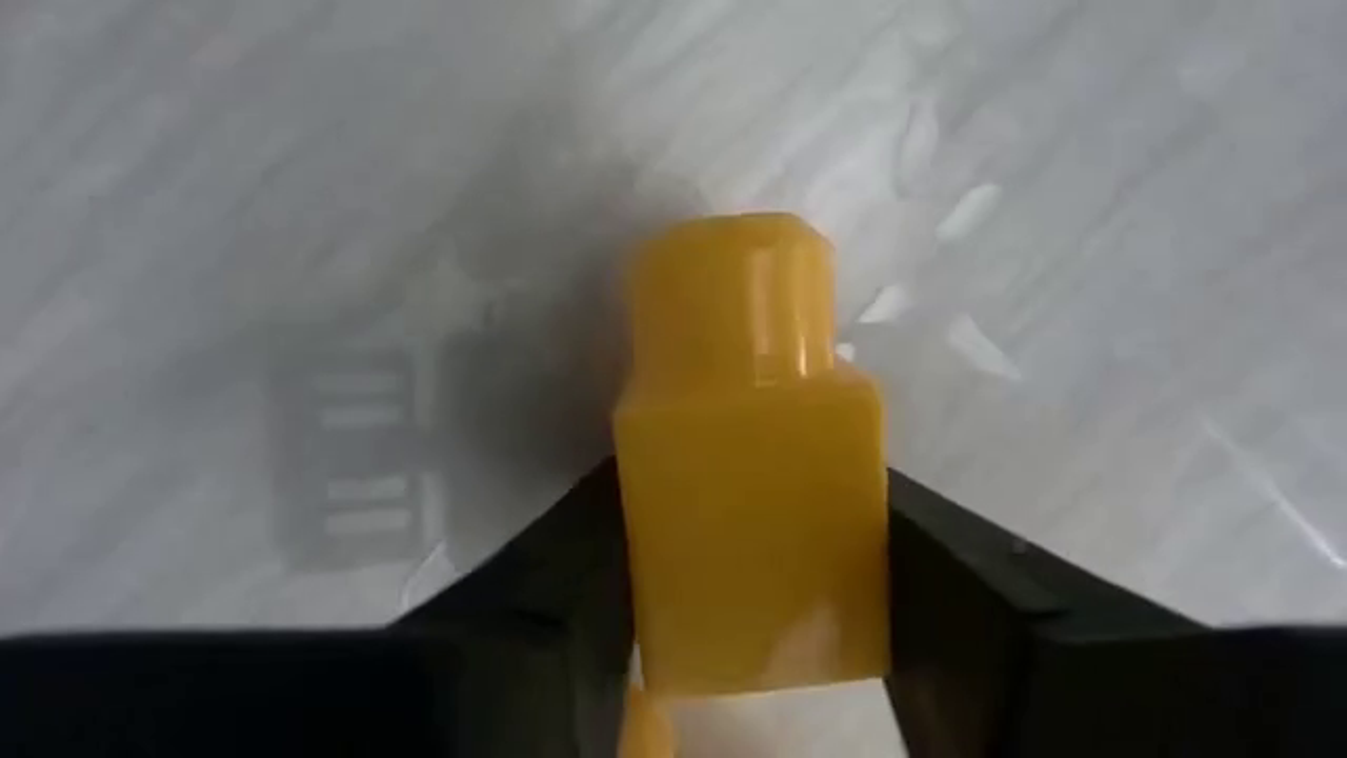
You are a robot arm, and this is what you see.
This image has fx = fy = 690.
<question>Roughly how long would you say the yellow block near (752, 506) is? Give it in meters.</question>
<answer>0.058 meters</answer>
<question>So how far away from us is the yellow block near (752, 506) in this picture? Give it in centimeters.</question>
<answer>8.1 centimeters</answer>
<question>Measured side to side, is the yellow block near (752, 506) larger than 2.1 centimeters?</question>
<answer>yes</answer>
